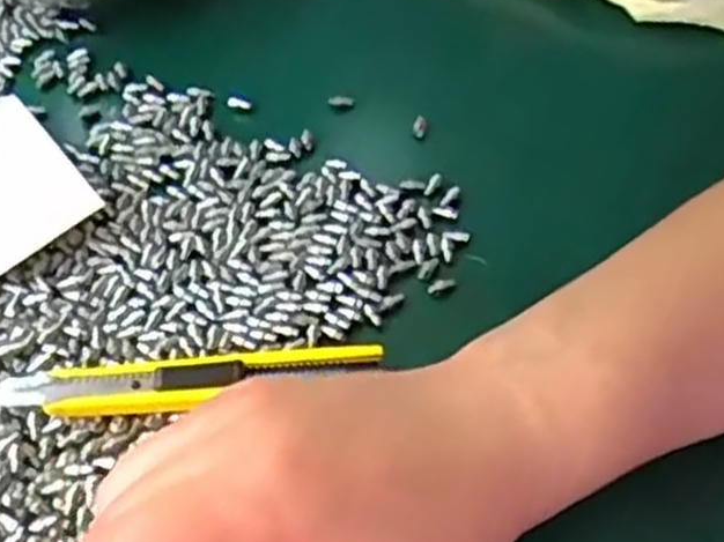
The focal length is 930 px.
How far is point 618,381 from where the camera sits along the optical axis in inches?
9.73

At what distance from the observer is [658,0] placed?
1.375 feet

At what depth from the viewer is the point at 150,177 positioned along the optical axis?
385 millimetres

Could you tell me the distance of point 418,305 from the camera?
34.2 cm

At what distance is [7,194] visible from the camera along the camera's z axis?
366 millimetres

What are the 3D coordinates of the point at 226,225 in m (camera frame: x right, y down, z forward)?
(-0.053, -0.017, 0.366)

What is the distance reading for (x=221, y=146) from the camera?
391mm

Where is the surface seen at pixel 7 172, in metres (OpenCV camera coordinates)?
(-0.140, -0.038, 0.373)

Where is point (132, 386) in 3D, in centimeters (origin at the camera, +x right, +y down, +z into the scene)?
(-7.7, 4.0, 30.9)

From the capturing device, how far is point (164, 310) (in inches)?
13.55

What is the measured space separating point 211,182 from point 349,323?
90 mm

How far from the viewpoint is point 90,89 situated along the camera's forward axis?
0.419 m

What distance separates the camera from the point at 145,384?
0.309m
